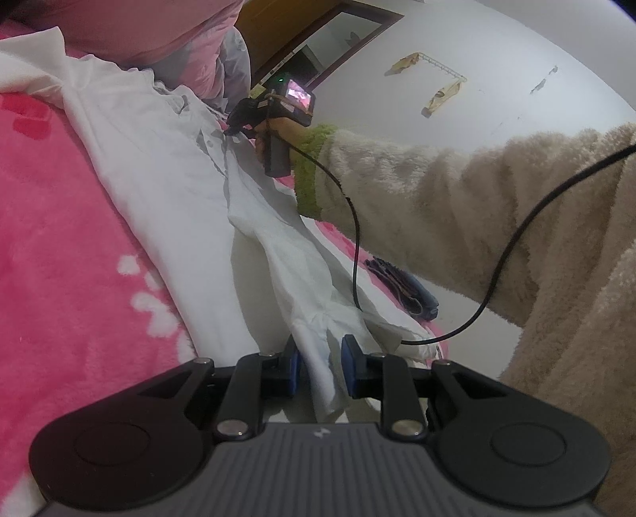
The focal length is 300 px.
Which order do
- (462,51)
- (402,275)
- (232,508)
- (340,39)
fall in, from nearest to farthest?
(232,508)
(402,275)
(462,51)
(340,39)

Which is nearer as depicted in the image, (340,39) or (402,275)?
(402,275)

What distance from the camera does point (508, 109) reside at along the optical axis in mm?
1334

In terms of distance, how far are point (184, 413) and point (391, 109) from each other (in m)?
1.986

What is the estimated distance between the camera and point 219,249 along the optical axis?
191mm

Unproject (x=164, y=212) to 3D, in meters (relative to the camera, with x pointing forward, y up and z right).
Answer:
(0.164, 0.038, -0.097)

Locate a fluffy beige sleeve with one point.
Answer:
(437,199)

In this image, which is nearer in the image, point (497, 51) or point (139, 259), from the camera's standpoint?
point (139, 259)

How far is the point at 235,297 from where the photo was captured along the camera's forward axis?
16.4 centimetres

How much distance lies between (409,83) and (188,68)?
1693 mm

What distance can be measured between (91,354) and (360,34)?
9.196 feet

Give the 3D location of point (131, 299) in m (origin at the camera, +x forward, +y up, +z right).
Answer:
(0.106, -0.011, -0.079)

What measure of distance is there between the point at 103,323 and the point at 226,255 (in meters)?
0.111

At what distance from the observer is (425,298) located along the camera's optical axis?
62.5cm

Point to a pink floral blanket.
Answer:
(60,247)

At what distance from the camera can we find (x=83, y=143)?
0.141 meters

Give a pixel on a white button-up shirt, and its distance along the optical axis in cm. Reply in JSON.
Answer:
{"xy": [167, 191], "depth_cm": 18.9}

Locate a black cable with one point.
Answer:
(357, 240)

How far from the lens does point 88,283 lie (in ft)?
0.297

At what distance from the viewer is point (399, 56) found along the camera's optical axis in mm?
1670

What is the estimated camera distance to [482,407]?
63 mm
